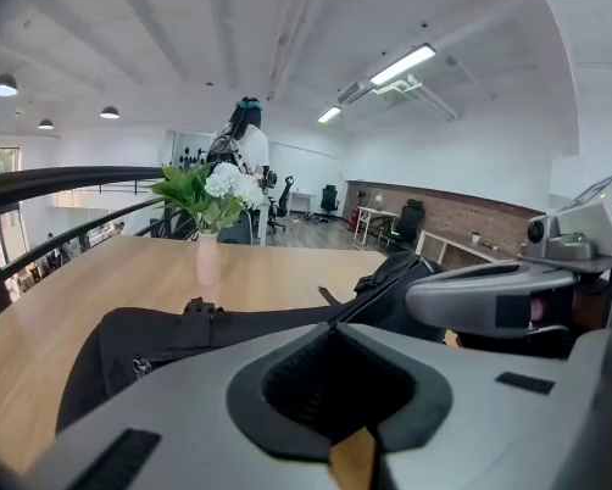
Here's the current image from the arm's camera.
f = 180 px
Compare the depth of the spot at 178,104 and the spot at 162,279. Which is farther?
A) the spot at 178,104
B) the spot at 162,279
A
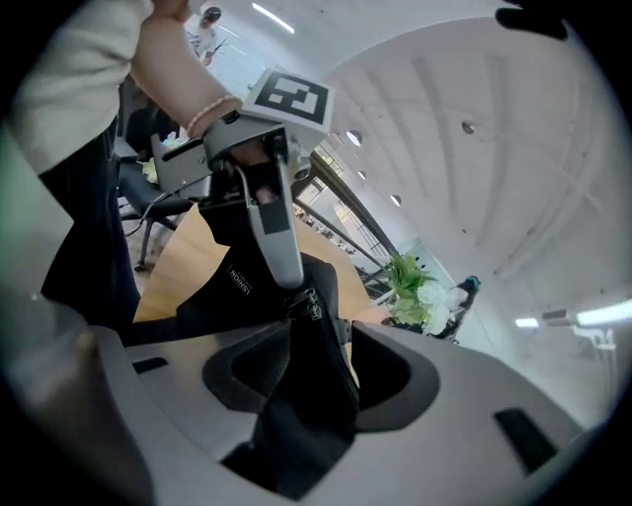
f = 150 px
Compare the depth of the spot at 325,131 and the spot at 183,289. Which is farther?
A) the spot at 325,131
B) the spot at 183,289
B
